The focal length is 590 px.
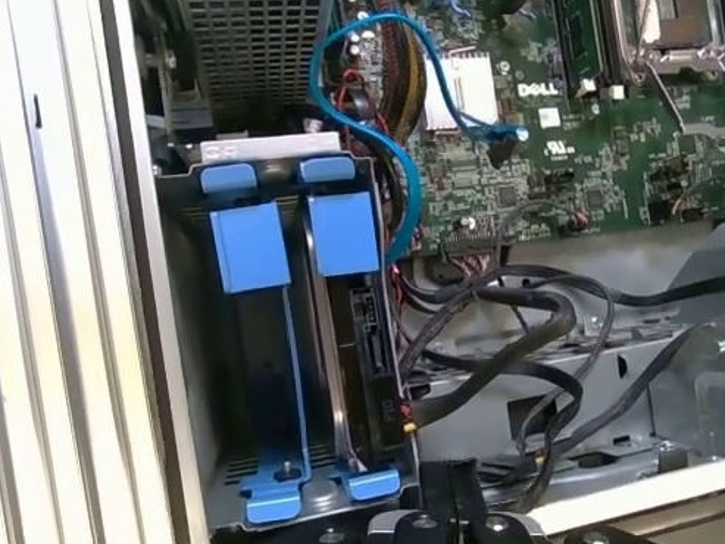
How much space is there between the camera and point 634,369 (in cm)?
26.2

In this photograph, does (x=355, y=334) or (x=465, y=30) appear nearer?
(x=355, y=334)

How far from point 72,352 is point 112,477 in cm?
7.2

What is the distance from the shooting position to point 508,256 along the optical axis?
352mm

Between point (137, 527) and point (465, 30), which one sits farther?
point (465, 30)

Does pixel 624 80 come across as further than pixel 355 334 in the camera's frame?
Yes

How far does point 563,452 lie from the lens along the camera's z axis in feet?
0.79

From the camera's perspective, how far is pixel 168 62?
20.6 cm

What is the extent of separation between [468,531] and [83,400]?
27.9cm

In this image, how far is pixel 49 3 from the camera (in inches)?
13.50

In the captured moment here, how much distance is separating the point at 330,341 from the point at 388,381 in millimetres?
24

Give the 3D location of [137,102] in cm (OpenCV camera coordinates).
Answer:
(-6.4, -4.8, 17.4)

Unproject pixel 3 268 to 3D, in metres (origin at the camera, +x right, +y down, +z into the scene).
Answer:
(-0.193, -0.001, 0.324)

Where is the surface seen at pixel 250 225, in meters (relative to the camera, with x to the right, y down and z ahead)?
(-0.035, -0.014, 0.187)

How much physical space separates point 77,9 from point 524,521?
1.188ft

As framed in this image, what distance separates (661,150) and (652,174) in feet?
0.06

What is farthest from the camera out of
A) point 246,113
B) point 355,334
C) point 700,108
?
point 700,108

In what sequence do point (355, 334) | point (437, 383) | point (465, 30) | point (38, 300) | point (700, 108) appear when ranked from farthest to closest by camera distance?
1. point (700, 108)
2. point (465, 30)
3. point (38, 300)
4. point (437, 383)
5. point (355, 334)

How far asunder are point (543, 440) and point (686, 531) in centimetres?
6.8

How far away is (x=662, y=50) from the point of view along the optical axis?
0.37 m

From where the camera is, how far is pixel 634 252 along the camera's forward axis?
1.210 feet

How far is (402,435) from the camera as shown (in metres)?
0.19

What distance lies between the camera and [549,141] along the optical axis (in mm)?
354
